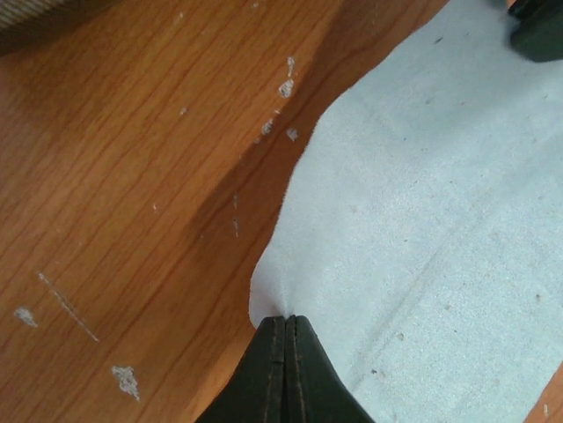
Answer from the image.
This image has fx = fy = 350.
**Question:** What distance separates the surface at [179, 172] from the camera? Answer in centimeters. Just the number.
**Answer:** 11.8

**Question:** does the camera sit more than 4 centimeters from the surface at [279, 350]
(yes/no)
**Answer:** yes

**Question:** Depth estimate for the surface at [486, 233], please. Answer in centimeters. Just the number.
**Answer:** 12.9

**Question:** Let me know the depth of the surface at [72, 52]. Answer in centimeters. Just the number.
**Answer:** 11.5

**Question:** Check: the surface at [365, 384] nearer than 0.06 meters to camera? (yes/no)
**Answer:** no

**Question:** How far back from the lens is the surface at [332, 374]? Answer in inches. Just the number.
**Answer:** 2.4

